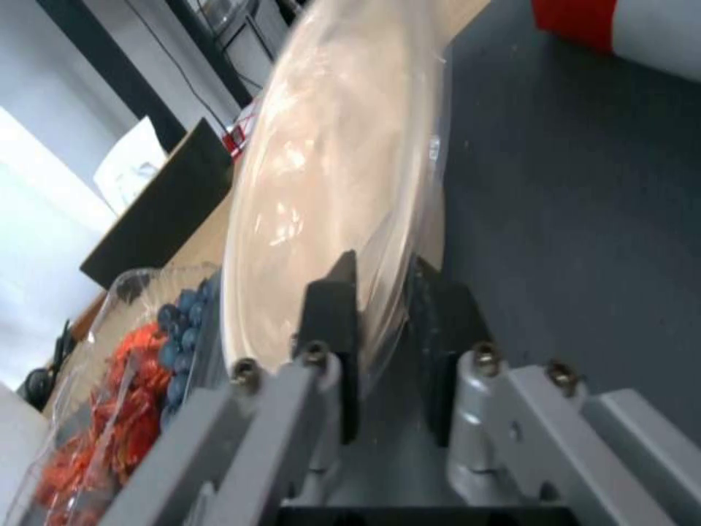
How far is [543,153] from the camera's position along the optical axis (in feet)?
0.643

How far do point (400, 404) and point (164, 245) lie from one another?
0.490m

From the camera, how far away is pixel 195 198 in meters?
0.530

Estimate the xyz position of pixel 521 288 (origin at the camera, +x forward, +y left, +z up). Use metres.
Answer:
(0.166, -0.079, -0.009)

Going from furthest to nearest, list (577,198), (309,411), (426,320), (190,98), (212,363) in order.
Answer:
(190,98) → (212,363) → (577,198) → (426,320) → (309,411)

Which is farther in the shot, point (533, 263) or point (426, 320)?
point (533, 263)

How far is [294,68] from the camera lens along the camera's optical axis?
0.647ft

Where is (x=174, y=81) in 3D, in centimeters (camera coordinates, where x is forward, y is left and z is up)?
(87.6, 44.3, 33.8)

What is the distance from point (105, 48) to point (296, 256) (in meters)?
0.674

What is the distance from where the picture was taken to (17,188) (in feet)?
1.746

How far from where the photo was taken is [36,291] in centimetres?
63.4

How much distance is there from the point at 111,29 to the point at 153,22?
0.675 feet

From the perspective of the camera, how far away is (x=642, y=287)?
135 mm

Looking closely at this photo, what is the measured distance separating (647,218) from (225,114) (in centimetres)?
112.2

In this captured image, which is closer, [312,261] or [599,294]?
[599,294]

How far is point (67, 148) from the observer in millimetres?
590

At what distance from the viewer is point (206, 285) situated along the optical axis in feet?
1.098

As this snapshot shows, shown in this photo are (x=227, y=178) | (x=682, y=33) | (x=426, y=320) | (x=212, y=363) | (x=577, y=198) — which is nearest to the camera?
(x=426, y=320)

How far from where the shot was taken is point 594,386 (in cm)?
12.9

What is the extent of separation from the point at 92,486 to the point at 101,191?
42.0 cm

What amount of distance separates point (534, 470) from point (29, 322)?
88.1cm

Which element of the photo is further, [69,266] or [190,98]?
[190,98]

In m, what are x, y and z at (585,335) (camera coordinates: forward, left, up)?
(0.139, -0.092, -0.021)
